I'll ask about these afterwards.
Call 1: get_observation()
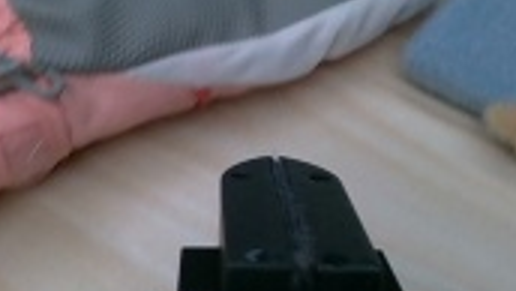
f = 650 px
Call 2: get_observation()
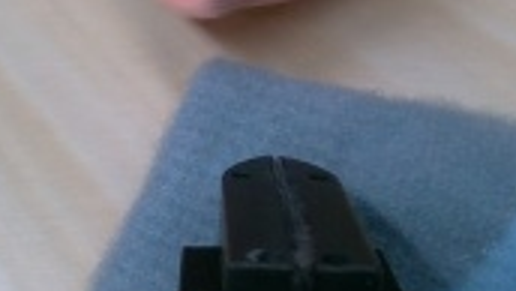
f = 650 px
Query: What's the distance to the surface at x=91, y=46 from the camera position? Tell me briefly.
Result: Around 14.8 cm.
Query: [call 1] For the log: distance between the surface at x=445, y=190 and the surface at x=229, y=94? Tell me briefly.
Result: Estimated: 6.2 cm.
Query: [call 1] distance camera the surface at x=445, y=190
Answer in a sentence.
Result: The depth is 17.2 cm.
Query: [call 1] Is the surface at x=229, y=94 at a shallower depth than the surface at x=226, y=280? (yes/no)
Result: No.
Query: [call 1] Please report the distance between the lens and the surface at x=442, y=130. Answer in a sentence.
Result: It's roughly 18.2 cm from the lens.
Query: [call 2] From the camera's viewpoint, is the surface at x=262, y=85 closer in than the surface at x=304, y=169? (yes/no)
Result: No.
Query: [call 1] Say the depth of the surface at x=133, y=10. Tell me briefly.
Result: Close to 15.7 cm.
